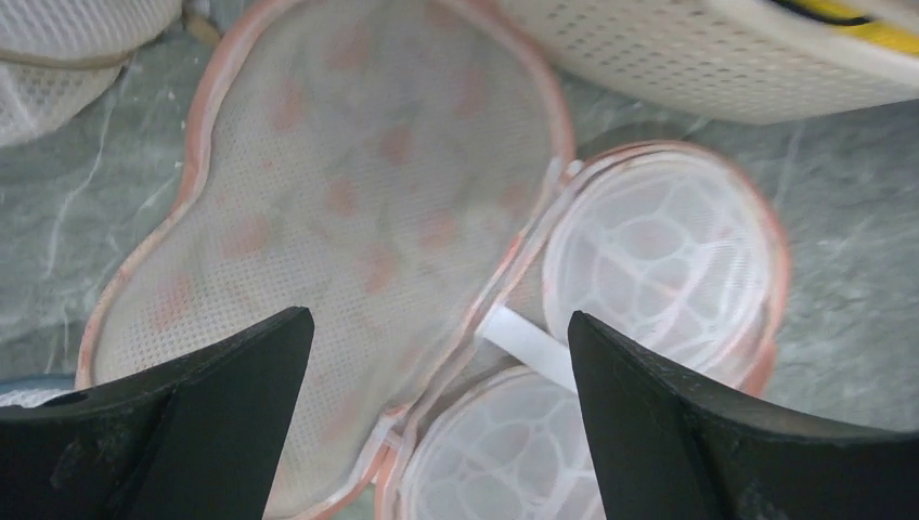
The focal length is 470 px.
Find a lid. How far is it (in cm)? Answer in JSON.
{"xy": [348, 217], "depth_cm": 26.4}
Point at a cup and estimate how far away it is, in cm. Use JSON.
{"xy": [662, 261], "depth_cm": 31.1}
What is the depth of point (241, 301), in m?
0.23
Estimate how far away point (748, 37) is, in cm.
18.2
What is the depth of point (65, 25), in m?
0.18
